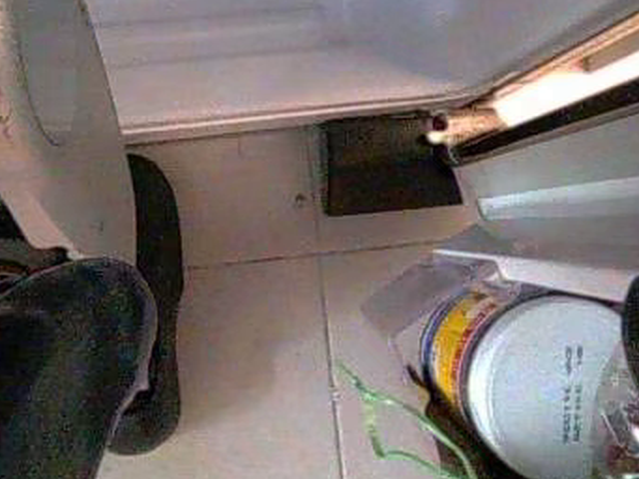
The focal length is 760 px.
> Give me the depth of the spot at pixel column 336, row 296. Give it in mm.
656mm
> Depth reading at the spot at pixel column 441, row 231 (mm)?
665mm
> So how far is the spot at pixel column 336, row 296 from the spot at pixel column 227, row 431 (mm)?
144mm
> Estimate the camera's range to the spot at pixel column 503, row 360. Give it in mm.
617mm
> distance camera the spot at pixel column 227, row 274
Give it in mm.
640mm
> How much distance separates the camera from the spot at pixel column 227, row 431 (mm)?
639mm
